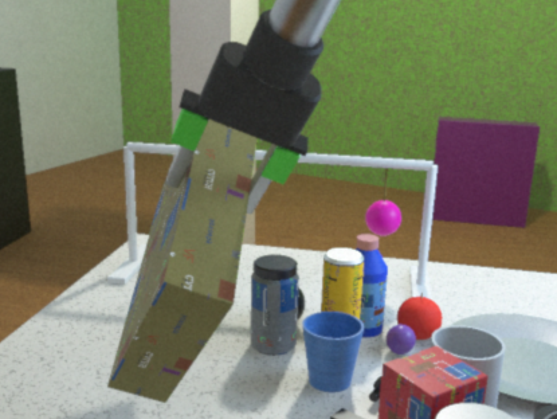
the cup located at [332, 353] distance to camera: 30.9 in
the point at [416, 281] distance to camera: 43.4 in
the plate located at [549, 359] distance to camera: 35.1 in
